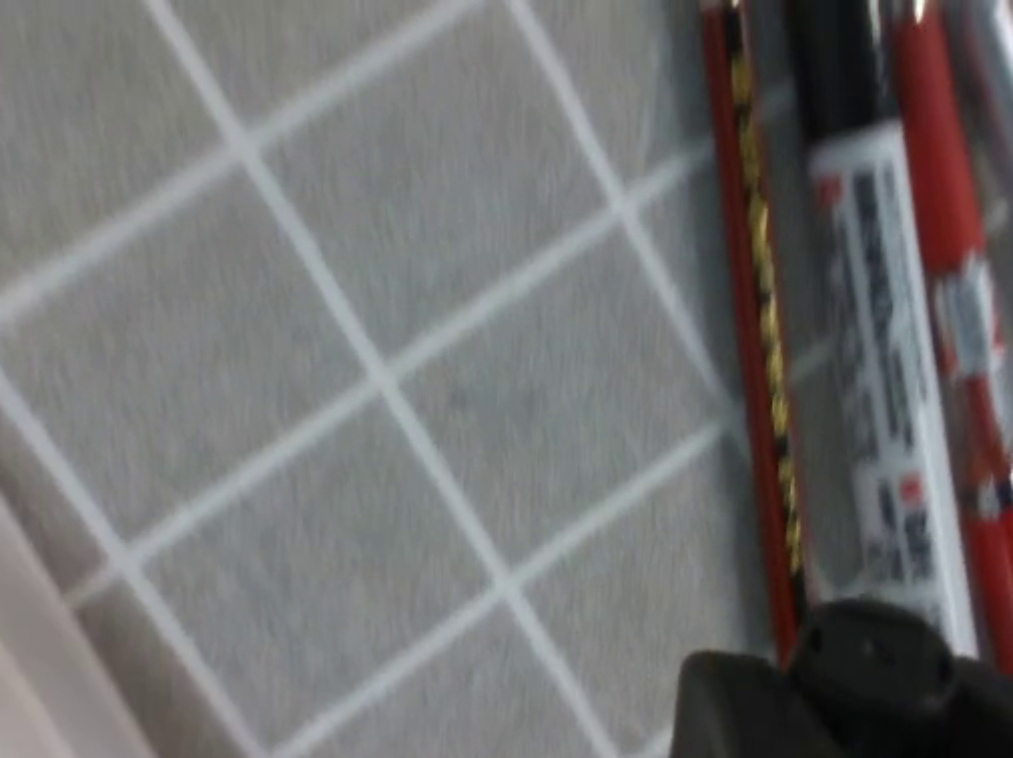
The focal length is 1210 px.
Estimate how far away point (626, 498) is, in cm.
20.0
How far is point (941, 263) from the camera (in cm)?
20.2
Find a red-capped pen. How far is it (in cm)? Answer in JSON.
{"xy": [977, 400], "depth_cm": 20.8}
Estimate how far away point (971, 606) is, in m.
0.216
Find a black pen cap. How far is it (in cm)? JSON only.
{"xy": [835, 35], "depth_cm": 19.0}
